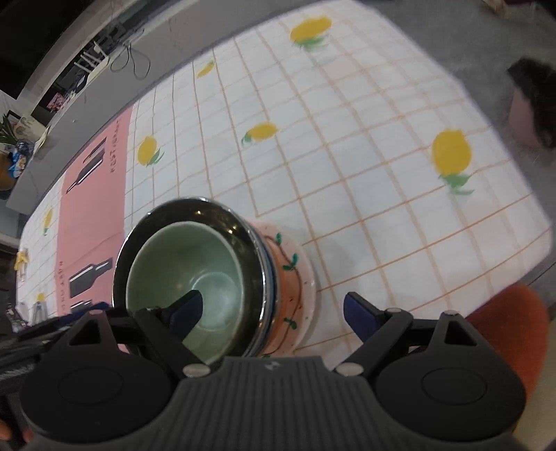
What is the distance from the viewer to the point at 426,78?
0.25 metres

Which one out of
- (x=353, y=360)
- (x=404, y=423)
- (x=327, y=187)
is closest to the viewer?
(x=404, y=423)

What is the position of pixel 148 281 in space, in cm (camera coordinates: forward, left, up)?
(17.1, 9.2, -3.5)

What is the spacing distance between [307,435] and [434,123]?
0.31 m

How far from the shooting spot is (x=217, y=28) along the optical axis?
3.443 feet

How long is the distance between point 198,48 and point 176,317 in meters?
1.53

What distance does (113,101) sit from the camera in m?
1.20

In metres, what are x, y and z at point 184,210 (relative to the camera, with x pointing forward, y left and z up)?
(0.165, 0.060, 0.015)

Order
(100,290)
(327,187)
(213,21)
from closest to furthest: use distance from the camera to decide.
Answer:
(327,187) < (100,290) < (213,21)

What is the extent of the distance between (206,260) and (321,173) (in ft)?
0.52

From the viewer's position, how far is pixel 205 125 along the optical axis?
35.0 centimetres

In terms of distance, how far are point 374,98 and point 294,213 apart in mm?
174

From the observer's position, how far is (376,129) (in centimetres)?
25.6

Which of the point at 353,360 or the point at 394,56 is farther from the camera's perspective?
the point at 394,56

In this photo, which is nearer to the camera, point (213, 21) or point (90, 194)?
point (90, 194)

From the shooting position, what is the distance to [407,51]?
27.1 centimetres

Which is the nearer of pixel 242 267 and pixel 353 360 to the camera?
pixel 353 360

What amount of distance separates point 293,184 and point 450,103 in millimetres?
225

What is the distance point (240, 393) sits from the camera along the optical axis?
1.86 inches

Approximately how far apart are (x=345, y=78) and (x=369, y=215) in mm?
194

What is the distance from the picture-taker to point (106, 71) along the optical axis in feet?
3.30

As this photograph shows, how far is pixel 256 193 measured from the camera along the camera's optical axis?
28.7 centimetres

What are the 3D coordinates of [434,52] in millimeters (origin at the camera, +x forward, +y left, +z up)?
(259, -236, 270)
